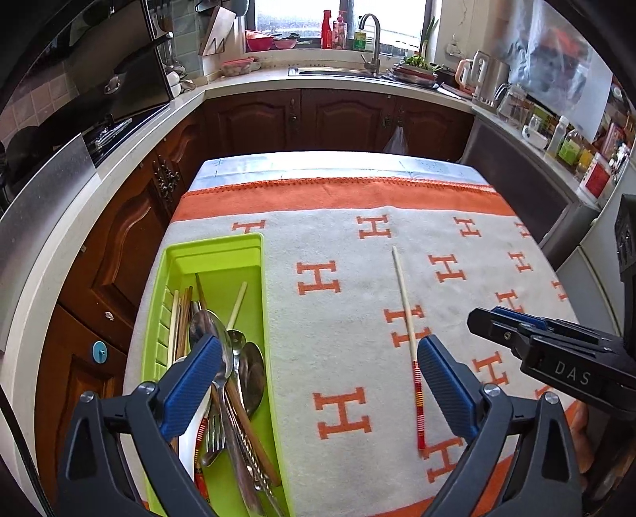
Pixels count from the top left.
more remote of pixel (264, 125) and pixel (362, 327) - Pixel (264, 125)
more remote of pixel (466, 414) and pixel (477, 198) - Pixel (477, 198)
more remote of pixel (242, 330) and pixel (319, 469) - Pixel (242, 330)
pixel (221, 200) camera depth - 35.8 centimeters
